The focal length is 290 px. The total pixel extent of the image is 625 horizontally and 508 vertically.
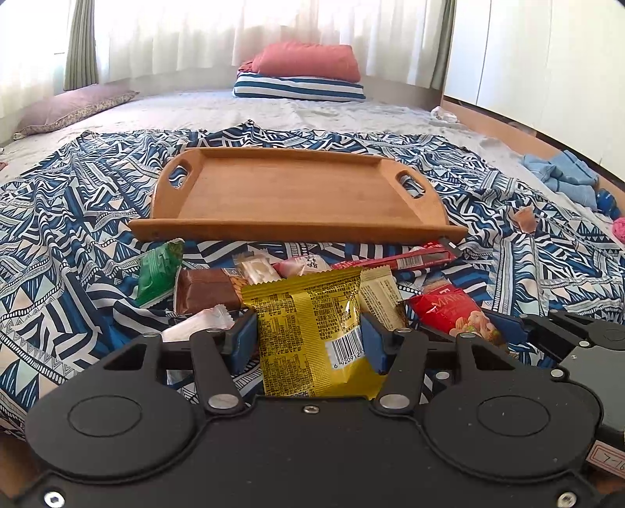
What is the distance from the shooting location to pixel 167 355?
0.08 m

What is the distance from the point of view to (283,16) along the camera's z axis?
4.268 feet

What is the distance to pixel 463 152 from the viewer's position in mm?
761

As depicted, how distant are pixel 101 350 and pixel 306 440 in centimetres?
18.1

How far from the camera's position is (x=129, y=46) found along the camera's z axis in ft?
3.86

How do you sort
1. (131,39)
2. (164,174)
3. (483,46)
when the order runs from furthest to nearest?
(131,39), (483,46), (164,174)

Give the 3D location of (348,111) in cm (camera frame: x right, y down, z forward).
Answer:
(15.0, -53.8, 107.7)

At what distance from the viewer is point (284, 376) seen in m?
0.14

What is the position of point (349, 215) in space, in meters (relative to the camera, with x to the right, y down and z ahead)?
(0.046, -0.037, 0.348)

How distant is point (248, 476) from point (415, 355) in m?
0.06

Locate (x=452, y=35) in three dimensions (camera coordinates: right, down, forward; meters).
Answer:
(0.863, -1.283, 1.270)

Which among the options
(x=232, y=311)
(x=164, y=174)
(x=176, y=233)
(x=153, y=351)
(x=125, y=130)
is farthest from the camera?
(x=125, y=130)

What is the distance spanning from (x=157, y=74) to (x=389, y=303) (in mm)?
1840

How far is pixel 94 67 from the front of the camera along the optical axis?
1.12m

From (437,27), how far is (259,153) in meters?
1.81

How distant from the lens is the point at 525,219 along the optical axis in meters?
0.40

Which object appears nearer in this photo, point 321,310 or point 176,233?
point 321,310

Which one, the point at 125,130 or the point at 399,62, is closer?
the point at 125,130

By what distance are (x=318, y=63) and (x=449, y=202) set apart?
118.4 centimetres

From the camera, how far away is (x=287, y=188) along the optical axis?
39.1 centimetres

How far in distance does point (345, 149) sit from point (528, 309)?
476mm

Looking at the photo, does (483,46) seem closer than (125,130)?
No

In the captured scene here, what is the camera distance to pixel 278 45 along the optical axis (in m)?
1.26
